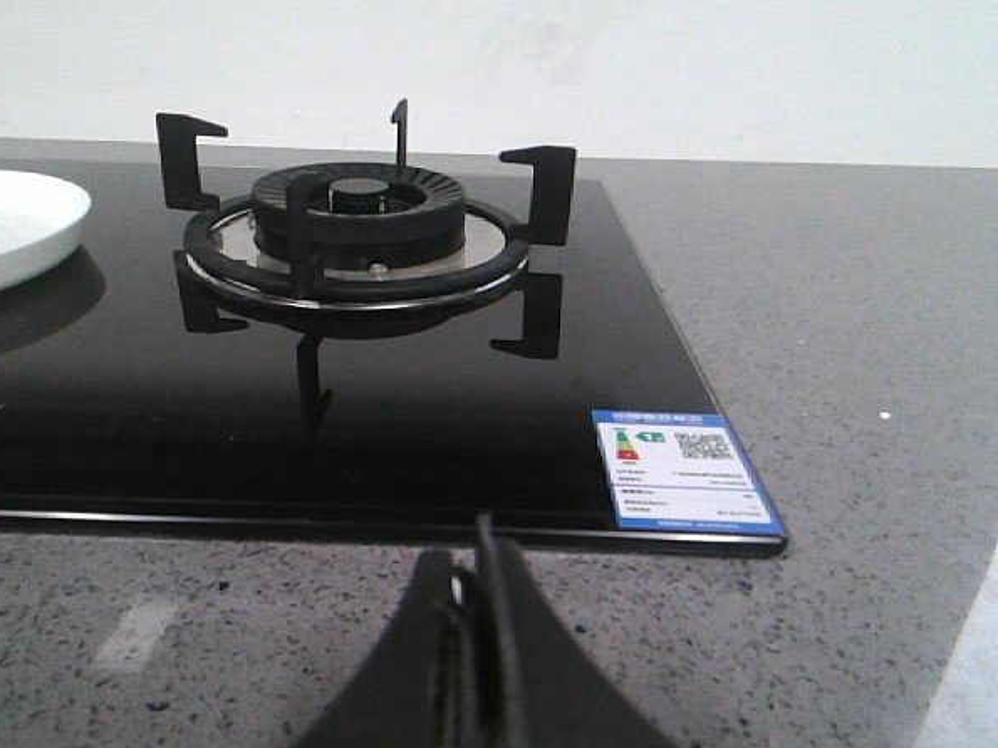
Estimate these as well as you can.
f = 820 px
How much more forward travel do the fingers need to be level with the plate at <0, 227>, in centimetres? About 33.9 cm.
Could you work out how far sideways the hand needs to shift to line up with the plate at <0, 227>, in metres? Left: 0.245 m.
